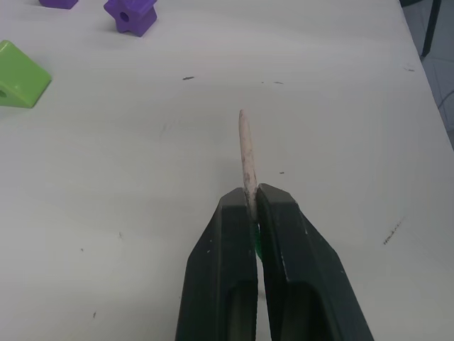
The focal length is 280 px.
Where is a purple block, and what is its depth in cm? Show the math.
Position in the image: (135, 15)
Edge pixels: (114, 18), (156, 18)
Size in pixels = 156 - 114 = 42 px
Real size ≈ 3.3 cm
Depth = focal length · real size / size in pixels = 280 · 3.3 / 42 = 22.0 cm
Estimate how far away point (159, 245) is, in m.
0.126
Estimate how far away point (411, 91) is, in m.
0.184
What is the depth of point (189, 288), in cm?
6.1
